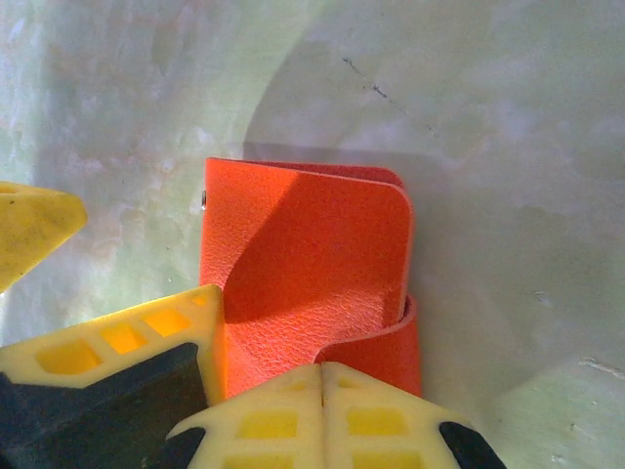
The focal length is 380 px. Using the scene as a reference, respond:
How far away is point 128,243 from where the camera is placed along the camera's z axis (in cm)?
17.8

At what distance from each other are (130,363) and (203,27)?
11.9cm

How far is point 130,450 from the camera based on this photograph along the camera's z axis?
0.248 feet

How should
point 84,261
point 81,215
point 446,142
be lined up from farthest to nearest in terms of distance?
1. point 84,261
2. point 81,215
3. point 446,142

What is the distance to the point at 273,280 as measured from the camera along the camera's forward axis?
11.3 centimetres

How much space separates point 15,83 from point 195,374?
25.9 centimetres

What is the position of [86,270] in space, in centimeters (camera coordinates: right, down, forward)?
(-12.3, 1.9, 20.3)

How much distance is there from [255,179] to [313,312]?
4.3 centimetres

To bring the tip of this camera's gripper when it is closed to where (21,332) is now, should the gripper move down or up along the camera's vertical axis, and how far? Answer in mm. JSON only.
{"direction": "down", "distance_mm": 33}

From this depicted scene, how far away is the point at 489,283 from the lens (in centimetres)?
8.9

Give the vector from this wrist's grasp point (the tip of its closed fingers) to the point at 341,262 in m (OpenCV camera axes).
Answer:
(0.005, -0.029, 0.008)

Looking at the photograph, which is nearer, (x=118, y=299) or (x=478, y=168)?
(x=478, y=168)

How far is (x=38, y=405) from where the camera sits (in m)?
0.064

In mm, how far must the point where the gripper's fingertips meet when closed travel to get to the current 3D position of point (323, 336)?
15

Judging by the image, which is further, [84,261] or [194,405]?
[84,261]

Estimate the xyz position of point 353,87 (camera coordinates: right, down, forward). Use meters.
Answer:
(0.011, -0.041, 0.106)

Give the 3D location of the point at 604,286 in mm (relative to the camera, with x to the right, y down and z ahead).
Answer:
(59, 11, 77)

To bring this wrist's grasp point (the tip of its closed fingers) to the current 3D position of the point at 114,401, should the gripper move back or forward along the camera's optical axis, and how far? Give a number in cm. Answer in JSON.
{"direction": "back", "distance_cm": 2.4}

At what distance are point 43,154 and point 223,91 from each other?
157mm

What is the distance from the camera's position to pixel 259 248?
0.115 meters

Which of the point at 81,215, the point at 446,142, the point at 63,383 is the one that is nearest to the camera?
the point at 63,383

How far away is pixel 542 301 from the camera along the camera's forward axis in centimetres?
8.3

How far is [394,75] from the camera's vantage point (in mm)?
99

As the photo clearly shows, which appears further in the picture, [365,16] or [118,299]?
[118,299]

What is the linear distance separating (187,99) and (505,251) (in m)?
0.124

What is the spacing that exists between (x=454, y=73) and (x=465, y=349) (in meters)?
0.067

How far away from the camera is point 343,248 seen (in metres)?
0.100
